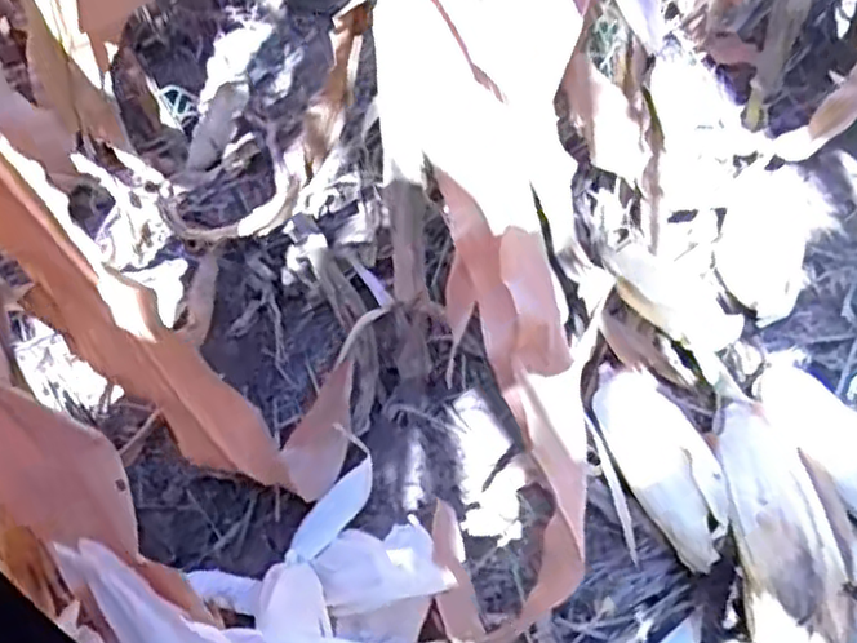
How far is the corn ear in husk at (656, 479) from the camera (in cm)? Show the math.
Edge pixels: (597, 387), (718, 559)
Actual size ≈ 18.4 cm
Size in the image = √((718 - 597)² + (559 - 387)²) = 210 px
Focal length ≈ 910 px
Depth = focal length · actual size / size in the image = 910 · 18.4 / 210 = 79.7 cm
